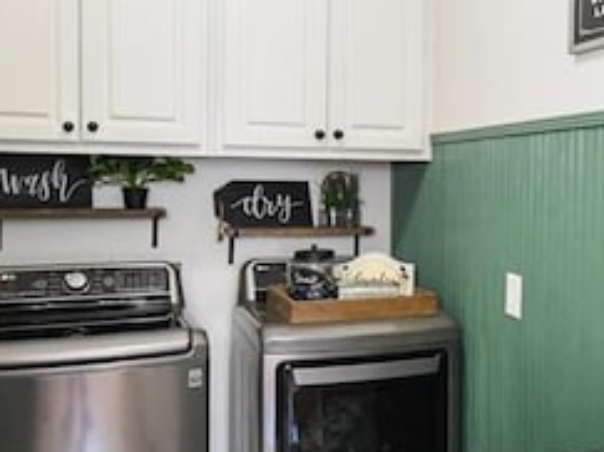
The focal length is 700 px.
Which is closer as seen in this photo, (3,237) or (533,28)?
(533,28)

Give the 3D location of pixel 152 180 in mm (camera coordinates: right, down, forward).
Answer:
(-525, -181, 2775)

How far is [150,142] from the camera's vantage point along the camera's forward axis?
2.47m

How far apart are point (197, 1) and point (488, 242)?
128cm

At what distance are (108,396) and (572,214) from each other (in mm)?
1366

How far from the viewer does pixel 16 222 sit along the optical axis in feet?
9.16

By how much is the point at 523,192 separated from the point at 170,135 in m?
1.20

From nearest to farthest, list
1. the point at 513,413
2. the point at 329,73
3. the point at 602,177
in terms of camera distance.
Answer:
1. the point at 602,177
2. the point at 513,413
3. the point at 329,73

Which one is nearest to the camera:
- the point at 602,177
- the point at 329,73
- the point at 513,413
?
the point at 602,177

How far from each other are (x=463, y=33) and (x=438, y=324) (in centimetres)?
101

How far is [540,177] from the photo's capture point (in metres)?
1.93

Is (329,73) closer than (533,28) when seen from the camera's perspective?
No

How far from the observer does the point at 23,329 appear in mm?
2403

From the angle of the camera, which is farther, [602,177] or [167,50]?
[167,50]

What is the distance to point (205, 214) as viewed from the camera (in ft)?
9.61

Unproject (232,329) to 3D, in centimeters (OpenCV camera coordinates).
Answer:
(-24, 40, 292)

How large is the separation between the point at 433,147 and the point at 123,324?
1.23 m

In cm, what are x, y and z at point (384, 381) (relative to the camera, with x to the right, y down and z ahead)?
(28, 49, 228)

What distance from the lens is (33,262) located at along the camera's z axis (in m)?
2.82

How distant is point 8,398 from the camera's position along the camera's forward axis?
2093mm

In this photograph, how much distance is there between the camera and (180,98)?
2476mm

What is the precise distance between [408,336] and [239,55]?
3.68 feet

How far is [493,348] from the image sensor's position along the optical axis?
2.21m
